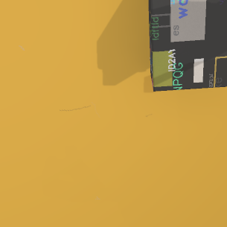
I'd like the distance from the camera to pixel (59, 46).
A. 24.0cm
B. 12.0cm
A
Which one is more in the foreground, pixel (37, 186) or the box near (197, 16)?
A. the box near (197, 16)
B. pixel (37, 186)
A
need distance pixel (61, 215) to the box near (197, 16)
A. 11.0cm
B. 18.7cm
B
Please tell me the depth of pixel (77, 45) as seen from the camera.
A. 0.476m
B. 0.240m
B
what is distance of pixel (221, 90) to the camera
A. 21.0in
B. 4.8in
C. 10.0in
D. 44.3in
C
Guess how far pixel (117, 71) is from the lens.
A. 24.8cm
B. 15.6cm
A
